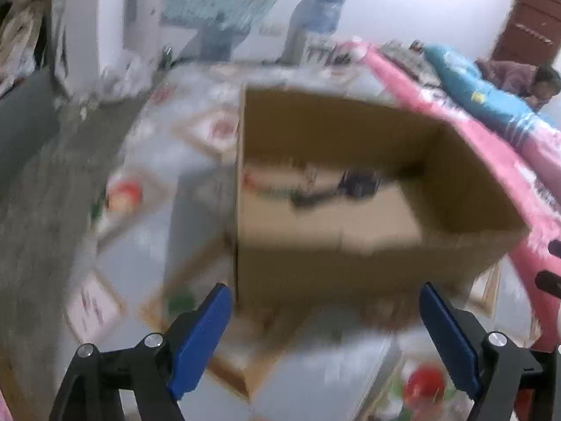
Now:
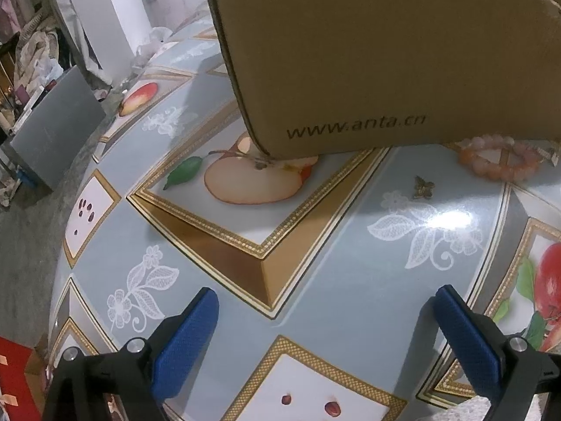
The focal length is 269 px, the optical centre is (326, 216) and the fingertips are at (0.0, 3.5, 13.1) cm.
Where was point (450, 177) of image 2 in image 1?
[355, 327]
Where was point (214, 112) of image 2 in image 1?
[199, 250]
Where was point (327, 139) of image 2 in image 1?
[282, 303]
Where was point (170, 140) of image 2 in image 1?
[162, 268]
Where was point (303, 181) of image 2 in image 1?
[265, 330]
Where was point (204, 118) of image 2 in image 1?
[190, 254]
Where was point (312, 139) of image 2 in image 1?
[273, 300]
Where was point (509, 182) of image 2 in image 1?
[394, 328]
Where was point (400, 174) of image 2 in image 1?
[324, 326]
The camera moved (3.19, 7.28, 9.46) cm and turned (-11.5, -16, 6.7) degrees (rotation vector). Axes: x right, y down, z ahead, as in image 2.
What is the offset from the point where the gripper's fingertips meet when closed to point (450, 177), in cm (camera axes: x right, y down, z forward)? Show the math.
In image 1: (355, 327)
Lens distortion: too large to triangulate
Estimated depth ≈ 14.3 cm
Right of the camera ≈ 7.2 cm
Down from the camera ≈ -2.3 cm
Offset = (right, down, depth) - fingertips = (7.2, -2.3, 14.3) - (0.0, 3.5, 13.1) = (7.2, -5.8, 1.2) cm
Would the fingertips close on that exact spot? no
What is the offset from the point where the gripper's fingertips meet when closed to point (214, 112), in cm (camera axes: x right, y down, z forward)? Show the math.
In image 1: (199, 250)
Lens distortion: too large to triangulate
Estimated depth ≈ 18.7 cm
Right of the camera ≈ -8.8 cm
Down from the camera ≈ -8.2 cm
Offset = (right, down, depth) - fingertips = (-8.8, -8.2, 18.7) - (0.0, 3.5, 13.1) = (-8.8, -11.7, 5.6) cm
Would the fingertips close on that exact spot? no
